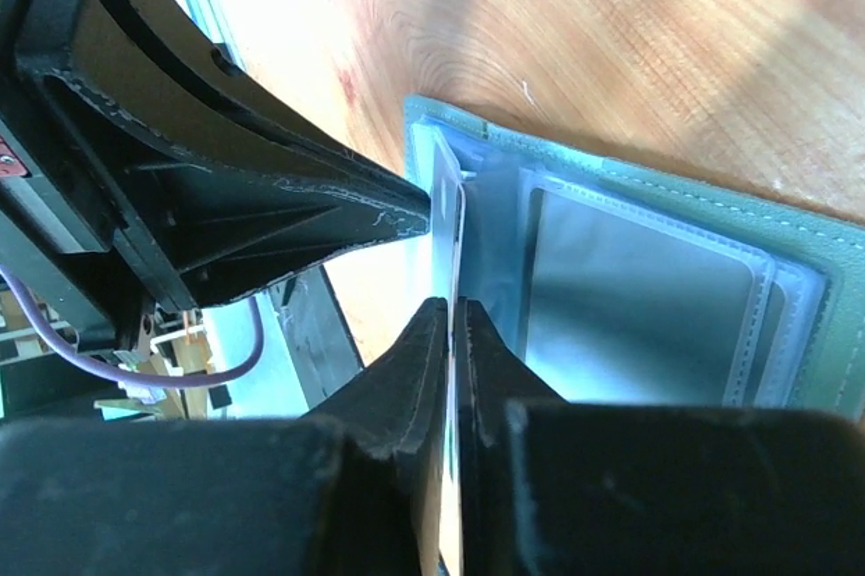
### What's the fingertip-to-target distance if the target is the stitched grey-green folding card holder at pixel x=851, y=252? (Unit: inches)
3.6

